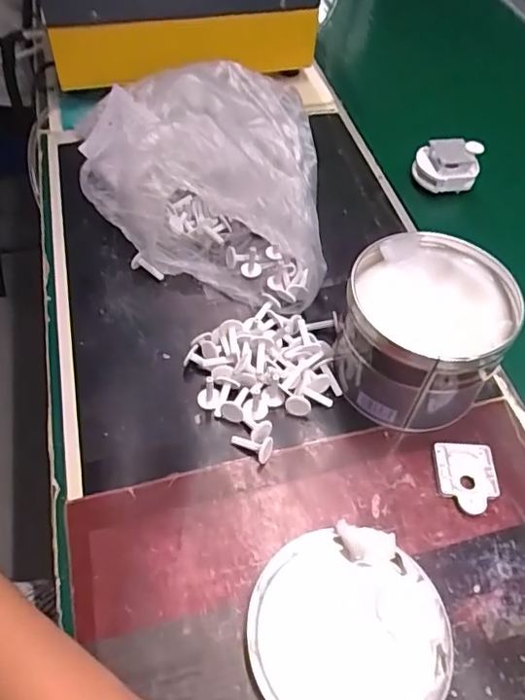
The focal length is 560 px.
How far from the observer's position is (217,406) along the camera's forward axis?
1.517ft

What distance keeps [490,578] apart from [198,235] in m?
0.392

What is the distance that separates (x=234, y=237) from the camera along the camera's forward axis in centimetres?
58.6

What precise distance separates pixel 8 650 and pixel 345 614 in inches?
8.25

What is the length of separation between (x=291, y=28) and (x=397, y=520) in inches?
24.13

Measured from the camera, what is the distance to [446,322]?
18.90 inches

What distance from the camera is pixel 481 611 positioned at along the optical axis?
0.383 metres

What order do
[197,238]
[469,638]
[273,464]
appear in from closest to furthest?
[469,638], [273,464], [197,238]

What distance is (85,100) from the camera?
0.677m

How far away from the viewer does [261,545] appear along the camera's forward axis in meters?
0.402

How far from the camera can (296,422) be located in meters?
0.469

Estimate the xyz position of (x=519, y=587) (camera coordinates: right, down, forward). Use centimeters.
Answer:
(18.1, 16.7, 39.4)

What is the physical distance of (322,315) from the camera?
52.3 cm

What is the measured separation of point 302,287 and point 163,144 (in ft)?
0.586

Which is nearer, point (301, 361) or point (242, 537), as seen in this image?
point (242, 537)

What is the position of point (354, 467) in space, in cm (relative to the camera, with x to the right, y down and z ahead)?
(7.2, 9.2, 44.2)

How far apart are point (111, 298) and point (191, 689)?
34.1 cm

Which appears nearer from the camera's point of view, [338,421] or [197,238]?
[338,421]

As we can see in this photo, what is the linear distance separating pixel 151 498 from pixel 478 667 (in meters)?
0.249

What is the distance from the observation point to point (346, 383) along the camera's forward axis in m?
0.487

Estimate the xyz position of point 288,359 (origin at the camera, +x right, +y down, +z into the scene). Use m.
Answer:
(0.022, 0.008, 0.482)

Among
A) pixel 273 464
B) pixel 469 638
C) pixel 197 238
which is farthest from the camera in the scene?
pixel 197 238

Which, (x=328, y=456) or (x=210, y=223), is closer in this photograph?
(x=328, y=456)
